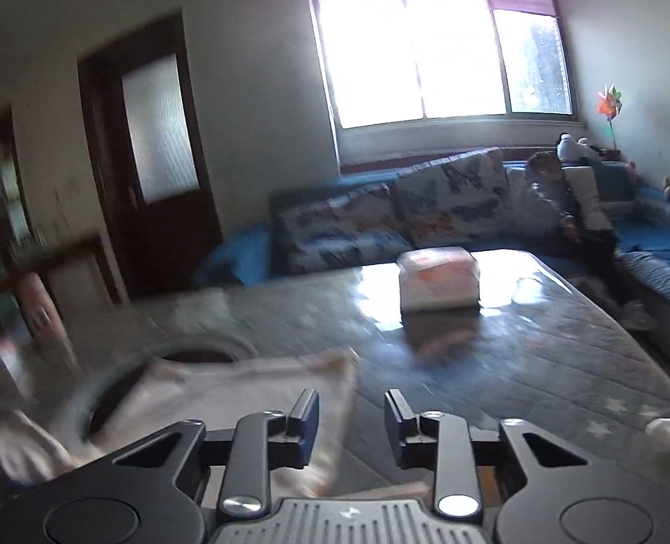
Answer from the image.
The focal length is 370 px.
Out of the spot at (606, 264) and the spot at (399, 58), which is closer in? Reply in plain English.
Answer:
Of the spot at (606, 264) and the spot at (399, 58), the one in front from the camera's view is the spot at (606, 264).
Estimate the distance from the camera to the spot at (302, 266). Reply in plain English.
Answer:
The spot at (302, 266) is at a depth of 1.72 metres.
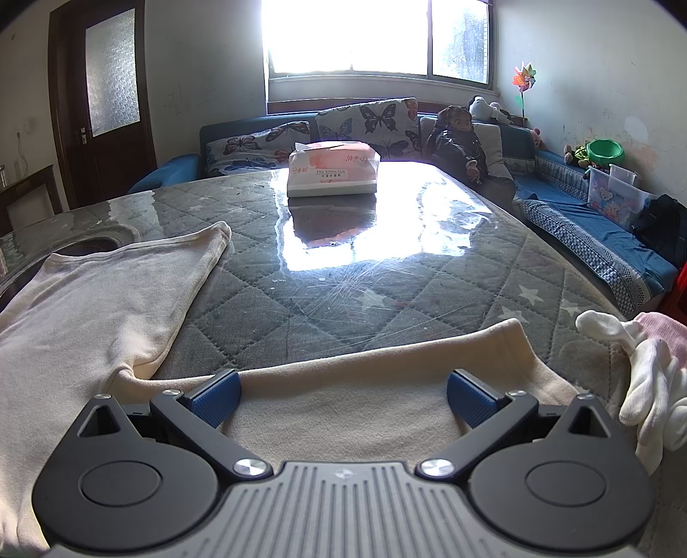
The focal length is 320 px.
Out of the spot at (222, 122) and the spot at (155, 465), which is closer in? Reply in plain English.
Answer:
Of the spot at (222, 122) and the spot at (155, 465), the one in front from the camera's view is the spot at (155, 465).
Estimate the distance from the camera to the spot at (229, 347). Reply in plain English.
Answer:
The spot at (229, 347) is at a depth of 0.18 metres.
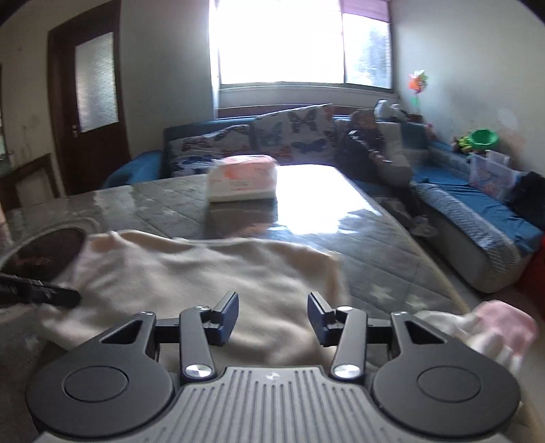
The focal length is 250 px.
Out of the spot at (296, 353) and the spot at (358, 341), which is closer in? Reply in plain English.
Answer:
Of the spot at (296, 353) and the spot at (358, 341), the one in front from the camera's view is the spot at (358, 341).
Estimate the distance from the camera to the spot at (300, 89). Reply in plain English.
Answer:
The spot at (300, 89) is at a depth of 2.33 metres.
